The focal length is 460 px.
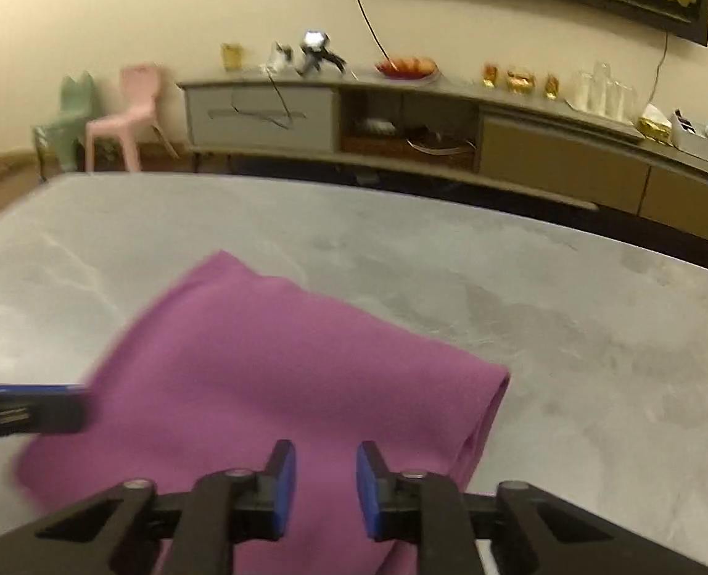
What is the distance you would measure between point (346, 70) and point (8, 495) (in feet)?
5.700

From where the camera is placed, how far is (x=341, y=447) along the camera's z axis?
0.208 meters

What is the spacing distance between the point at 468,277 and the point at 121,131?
191.7 centimetres

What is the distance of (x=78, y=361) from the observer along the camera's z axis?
0.954 feet

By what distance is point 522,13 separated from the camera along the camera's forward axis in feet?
4.511

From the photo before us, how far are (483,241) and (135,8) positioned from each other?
215.9 cm

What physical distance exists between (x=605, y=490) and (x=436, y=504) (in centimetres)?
20.1

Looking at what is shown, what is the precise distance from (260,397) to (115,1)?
238.9cm

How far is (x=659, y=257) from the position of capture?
18.34 inches

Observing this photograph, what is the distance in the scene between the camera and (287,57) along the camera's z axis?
160.9cm

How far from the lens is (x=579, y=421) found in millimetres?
259

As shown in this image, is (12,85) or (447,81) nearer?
(447,81)

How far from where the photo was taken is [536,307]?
14.20 inches

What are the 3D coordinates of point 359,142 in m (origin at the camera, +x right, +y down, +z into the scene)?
(0.022, -0.505, 1.545)

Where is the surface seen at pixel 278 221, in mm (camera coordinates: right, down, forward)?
(-78, -70, 474)

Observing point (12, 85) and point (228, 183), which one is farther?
point (12, 85)

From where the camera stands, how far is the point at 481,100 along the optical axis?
1325 millimetres

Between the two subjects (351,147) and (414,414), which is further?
(351,147)

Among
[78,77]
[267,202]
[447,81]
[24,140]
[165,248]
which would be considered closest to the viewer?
[165,248]

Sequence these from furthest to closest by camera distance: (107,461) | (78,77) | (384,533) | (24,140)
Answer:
1. (24,140)
2. (78,77)
3. (107,461)
4. (384,533)

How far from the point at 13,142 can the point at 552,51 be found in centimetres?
313.5

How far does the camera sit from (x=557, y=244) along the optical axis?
460mm

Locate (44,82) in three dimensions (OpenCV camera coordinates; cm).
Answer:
(-176.5, -129.1, 205.5)
